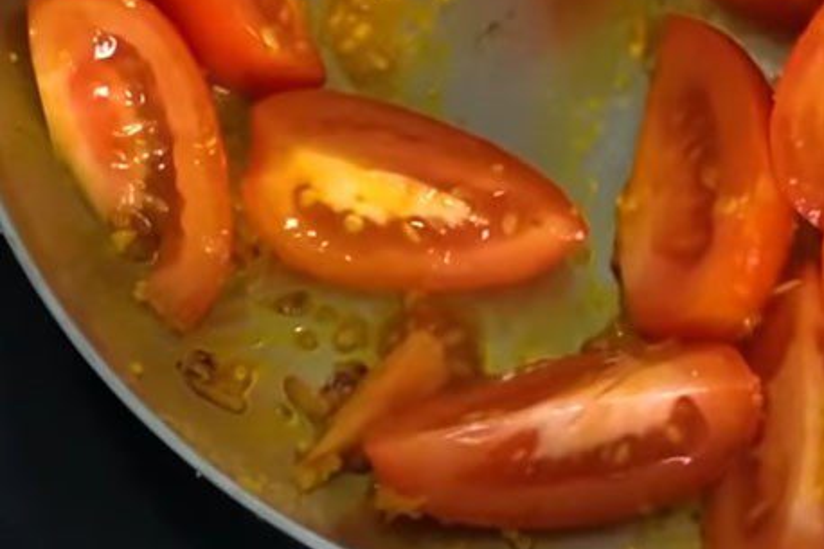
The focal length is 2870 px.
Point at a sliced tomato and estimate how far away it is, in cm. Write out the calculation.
Position in the image: (571, 440)
Edges: (376, 476), (758, 404)
Apparent span = √((758 - 376)² + (476 - 404)²) = 389 px
Physical span ≈ 6.1 cm
Distance from the camera = focal length · physical span / apparent span = 2870 · 6.1 / 389 = 45.0 cm
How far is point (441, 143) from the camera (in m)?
0.48
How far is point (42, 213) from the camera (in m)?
0.46
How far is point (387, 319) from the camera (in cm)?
48.2
